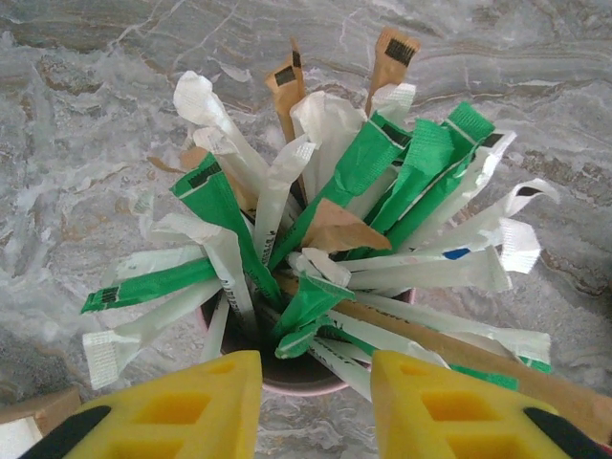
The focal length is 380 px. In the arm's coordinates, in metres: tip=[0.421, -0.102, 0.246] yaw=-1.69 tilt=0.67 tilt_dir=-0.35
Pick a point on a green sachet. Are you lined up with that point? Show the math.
Green sachet: pixel (145, 287)
Where the gripper would land if lowered straight down: (292, 349)
Offset right in the picture ~ -0.048 m
Offset up in the picture ~ 0.021 m
Picture right, in the arm's axes = (cos(yaw), sin(yaw)) = (cos(-1.69), sin(-1.69)) = (-0.119, -0.993)
Picture up, in the arm's axes = (-sin(yaw), cos(yaw)) = (0.993, -0.119)
Move = offset right * picture right + offset up * picture up = -0.048 * (-0.119, -0.993) + 0.021 * (0.993, -0.119) = (0.027, 0.045) m
New position = tip + move = (0.421, -0.102) + (0.027, 0.045) = (0.448, -0.057) m
Distance to move = sqrt(0.027**2 + 0.045**2) = 0.052 m
Lined up (within 0.02 m)? 0.052 >= 0.02, so no
